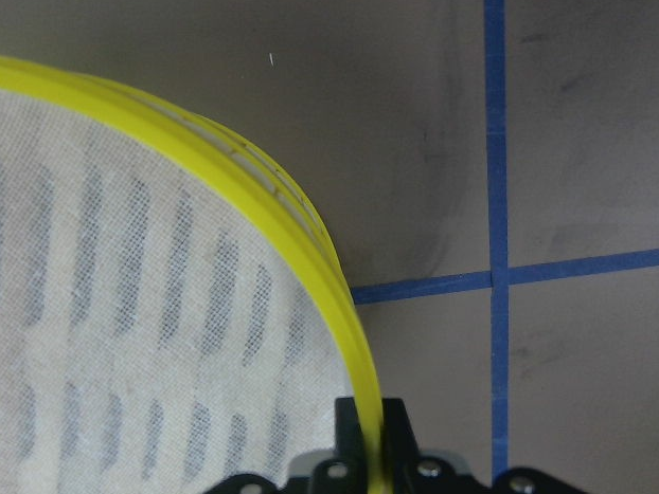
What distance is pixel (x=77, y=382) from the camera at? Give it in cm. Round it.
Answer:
17
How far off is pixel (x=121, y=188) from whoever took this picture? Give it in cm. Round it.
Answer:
15
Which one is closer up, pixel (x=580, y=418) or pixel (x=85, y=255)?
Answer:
pixel (x=85, y=255)
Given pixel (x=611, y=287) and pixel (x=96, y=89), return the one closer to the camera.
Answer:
pixel (x=96, y=89)
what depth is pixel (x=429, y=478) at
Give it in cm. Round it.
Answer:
11
